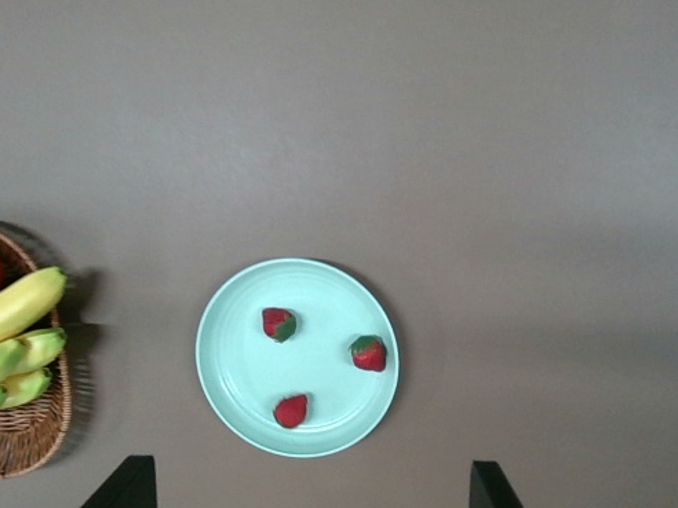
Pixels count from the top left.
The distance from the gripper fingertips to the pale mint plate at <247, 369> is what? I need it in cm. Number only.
39.0
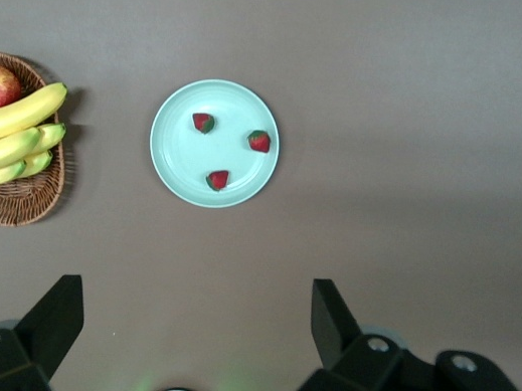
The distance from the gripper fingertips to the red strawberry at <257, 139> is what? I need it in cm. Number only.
43.5
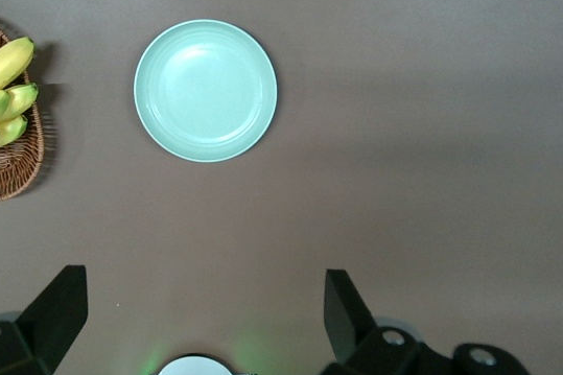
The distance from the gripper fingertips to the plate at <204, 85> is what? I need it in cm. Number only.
43.9
